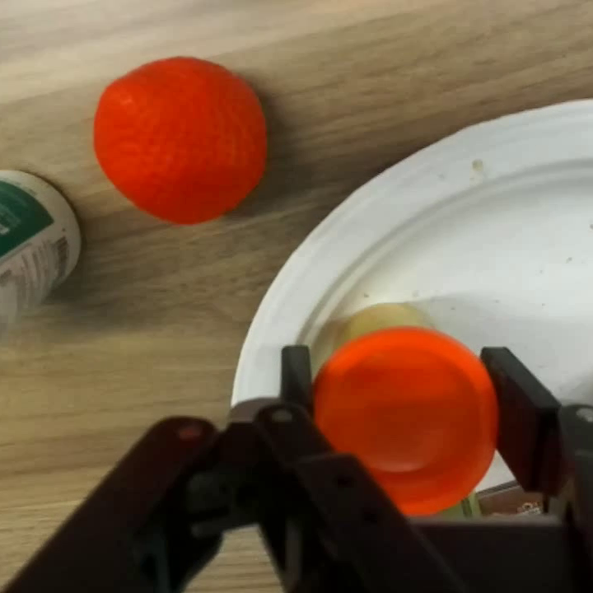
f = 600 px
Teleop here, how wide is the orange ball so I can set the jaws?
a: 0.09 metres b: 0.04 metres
b

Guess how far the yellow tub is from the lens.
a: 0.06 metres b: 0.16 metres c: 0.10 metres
b

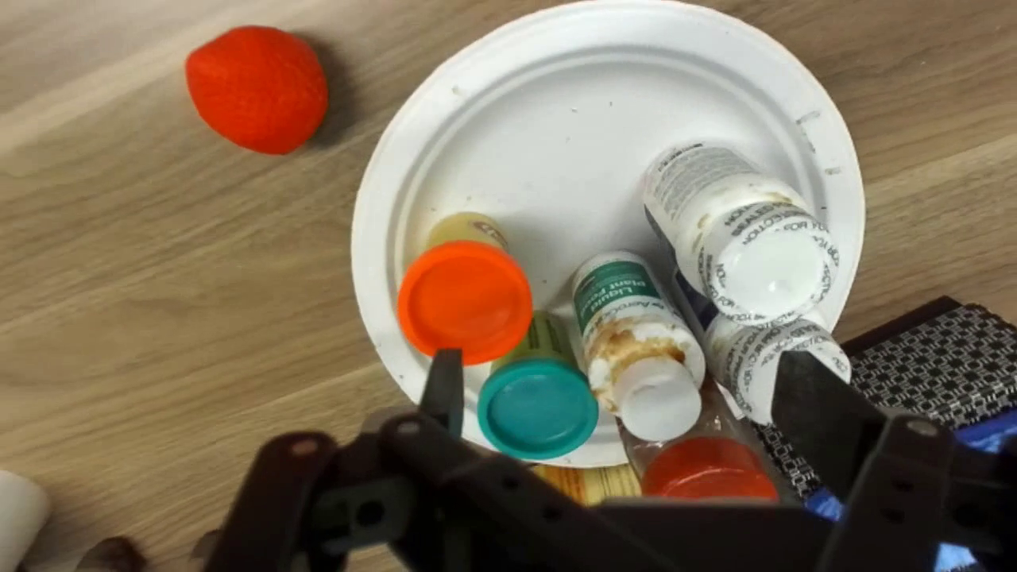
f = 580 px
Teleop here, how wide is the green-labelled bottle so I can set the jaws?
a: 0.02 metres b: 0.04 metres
b

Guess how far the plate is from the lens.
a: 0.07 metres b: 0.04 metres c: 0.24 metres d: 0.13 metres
c

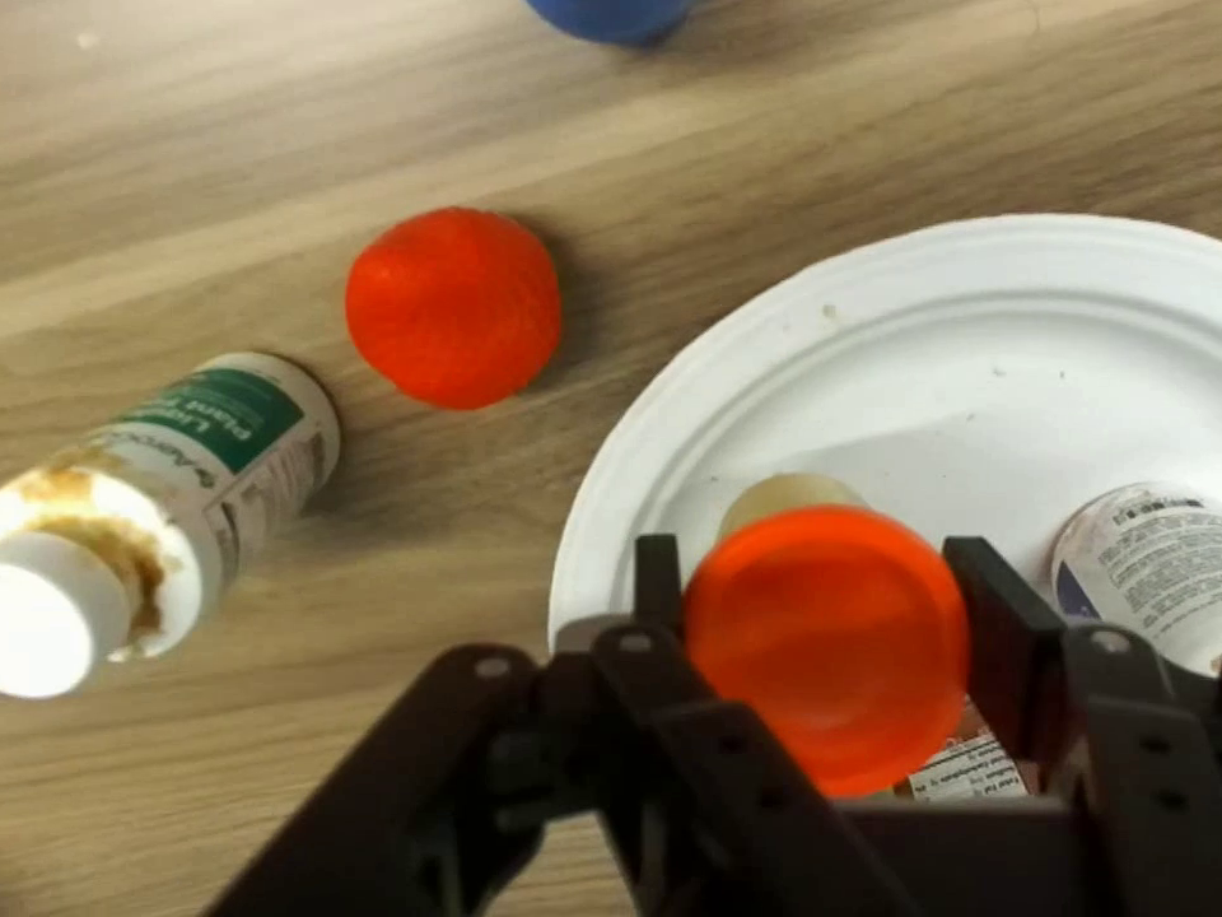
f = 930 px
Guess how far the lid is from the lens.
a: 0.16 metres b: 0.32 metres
a

